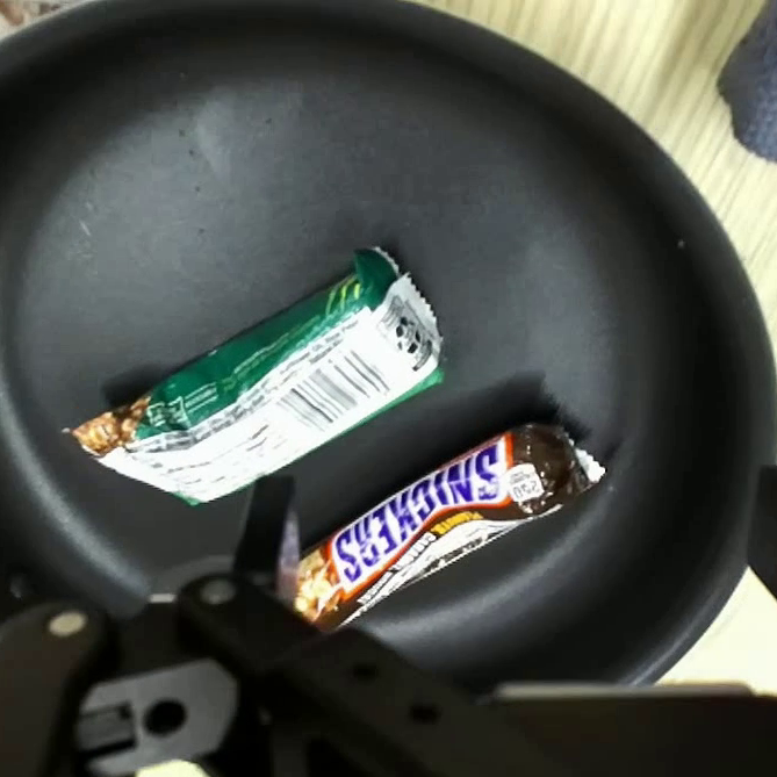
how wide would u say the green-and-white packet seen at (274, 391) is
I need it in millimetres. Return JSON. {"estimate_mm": 46}
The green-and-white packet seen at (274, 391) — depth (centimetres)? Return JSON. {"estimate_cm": 26.7}
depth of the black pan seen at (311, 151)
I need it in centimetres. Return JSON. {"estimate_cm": 25.9}
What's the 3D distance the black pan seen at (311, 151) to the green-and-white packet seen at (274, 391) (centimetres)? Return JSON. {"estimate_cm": 7.4}
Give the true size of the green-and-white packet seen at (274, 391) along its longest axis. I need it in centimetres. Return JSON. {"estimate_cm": 11.9}
